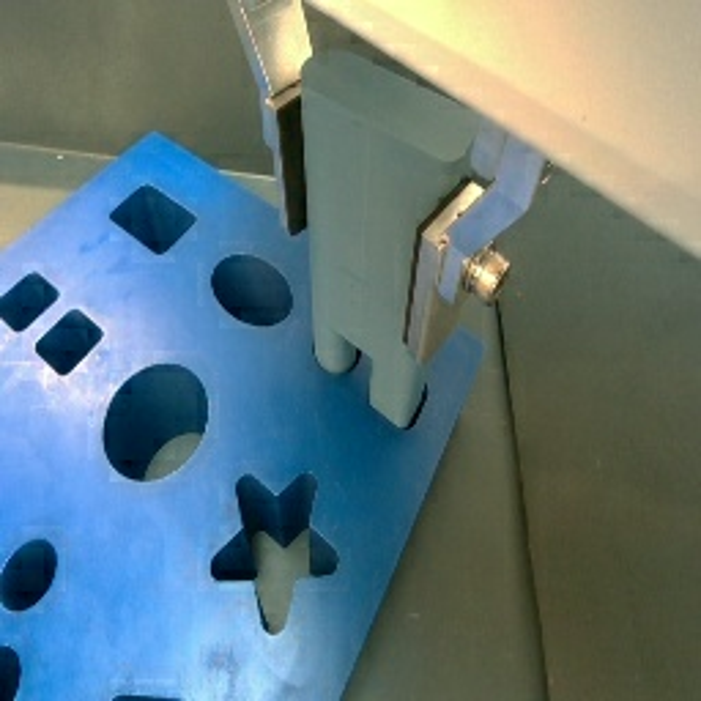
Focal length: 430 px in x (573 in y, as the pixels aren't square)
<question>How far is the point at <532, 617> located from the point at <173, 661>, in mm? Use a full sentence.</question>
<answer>The straight-line distance between the point at <532, 617> and the point at <173, 661> is 157 mm.</answer>
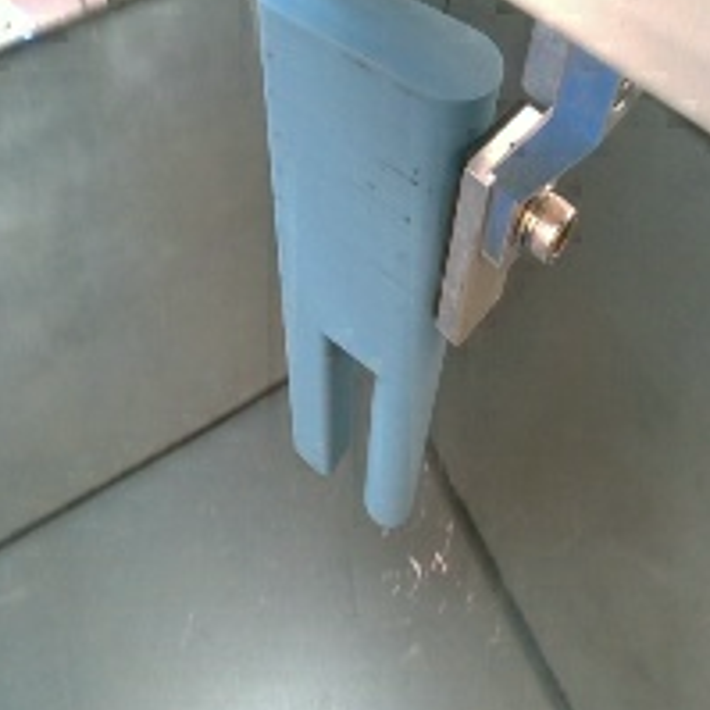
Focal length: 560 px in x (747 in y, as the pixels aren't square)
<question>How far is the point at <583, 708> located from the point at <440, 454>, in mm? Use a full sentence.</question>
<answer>The straight-line distance between the point at <583, 708> and the point at <440, 454> is 130 mm.</answer>
